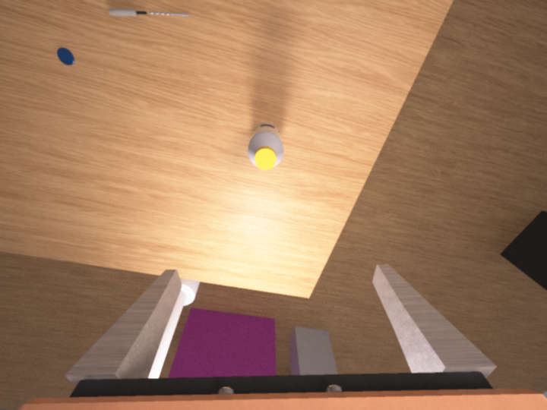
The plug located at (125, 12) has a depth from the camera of 31.9 cm.
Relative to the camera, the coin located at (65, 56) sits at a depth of 34.9 cm.
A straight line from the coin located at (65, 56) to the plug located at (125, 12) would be 12.3 cm long.
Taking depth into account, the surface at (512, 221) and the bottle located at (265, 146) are 213.4 cm apart.
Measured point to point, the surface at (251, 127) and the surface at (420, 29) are 29.6 cm apart.
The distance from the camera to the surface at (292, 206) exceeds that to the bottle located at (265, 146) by 17.5 cm.
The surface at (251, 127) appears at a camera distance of 40.7 cm.
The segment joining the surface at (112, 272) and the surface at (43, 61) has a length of 183.5 cm.
